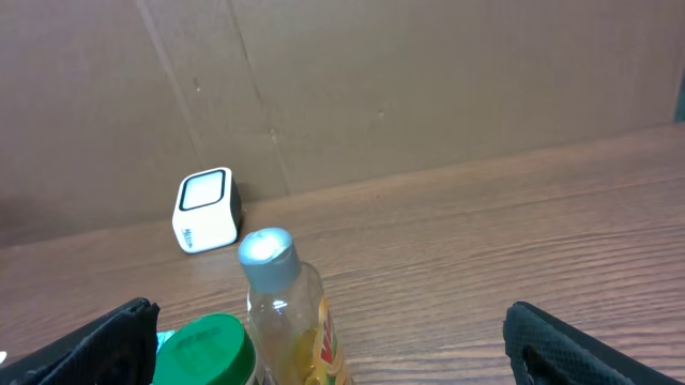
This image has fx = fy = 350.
Wrist image vertical direction from the gripper's centerline for the green-lidded jar at 206,356	down
tool tip to the silver cap at 268,252 along axis (cm)	8.1
hand lateral shift for the yellow bottle at 289,314 (cm)	2.8 to the left
